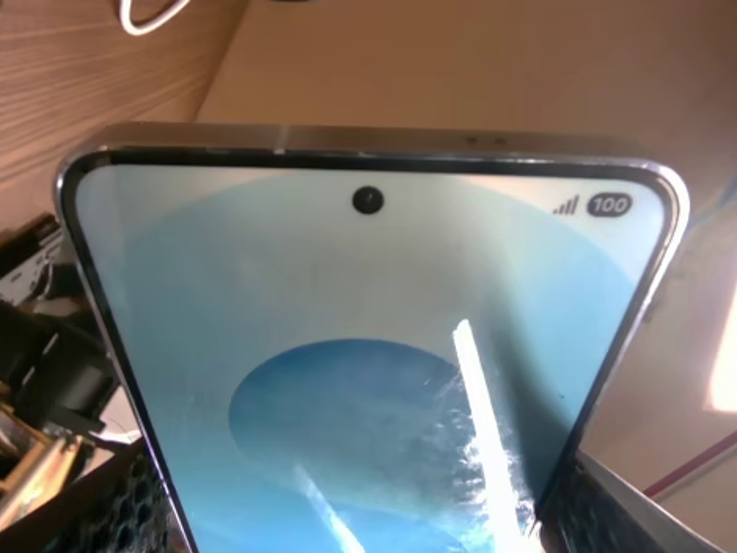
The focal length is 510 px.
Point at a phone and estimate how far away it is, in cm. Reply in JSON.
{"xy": [373, 288], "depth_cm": 6.7}
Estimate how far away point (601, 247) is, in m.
0.064
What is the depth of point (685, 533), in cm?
6.1
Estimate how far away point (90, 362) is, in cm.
44.0
